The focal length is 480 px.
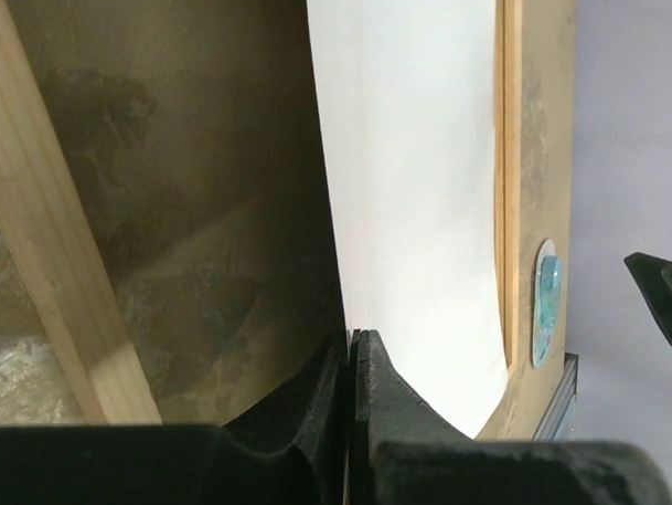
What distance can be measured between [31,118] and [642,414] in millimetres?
839

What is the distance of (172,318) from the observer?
0.179 metres

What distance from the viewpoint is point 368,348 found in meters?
0.121

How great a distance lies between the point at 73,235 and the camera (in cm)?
13.2

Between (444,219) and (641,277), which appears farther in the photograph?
(641,277)

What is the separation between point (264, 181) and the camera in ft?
0.662

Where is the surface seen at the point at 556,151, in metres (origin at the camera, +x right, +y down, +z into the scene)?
(0.246, -0.112, 0.508)

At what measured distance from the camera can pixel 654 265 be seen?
0.338m

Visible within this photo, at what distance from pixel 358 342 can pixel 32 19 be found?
12.2cm

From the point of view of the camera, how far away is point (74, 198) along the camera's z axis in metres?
0.133

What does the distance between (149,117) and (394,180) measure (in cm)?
13.4

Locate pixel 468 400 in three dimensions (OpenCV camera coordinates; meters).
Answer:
(0.112, 0.124, 0.387)

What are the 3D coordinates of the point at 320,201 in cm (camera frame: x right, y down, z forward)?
(-0.7, -2.4, 23.0)

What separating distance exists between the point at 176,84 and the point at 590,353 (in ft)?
2.403

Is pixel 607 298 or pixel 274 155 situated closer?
pixel 274 155

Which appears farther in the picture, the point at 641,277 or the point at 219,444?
the point at 641,277

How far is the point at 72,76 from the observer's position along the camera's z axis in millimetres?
143

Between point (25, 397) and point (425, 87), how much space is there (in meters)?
0.235

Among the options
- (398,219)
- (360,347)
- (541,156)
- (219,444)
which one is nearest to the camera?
(219,444)

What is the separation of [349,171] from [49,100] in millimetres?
122

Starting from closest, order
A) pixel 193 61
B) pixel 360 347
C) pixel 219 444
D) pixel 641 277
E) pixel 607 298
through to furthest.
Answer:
1. pixel 219 444
2. pixel 360 347
3. pixel 193 61
4. pixel 641 277
5. pixel 607 298

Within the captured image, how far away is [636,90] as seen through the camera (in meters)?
0.513

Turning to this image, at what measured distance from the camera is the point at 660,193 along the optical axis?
1.775ft
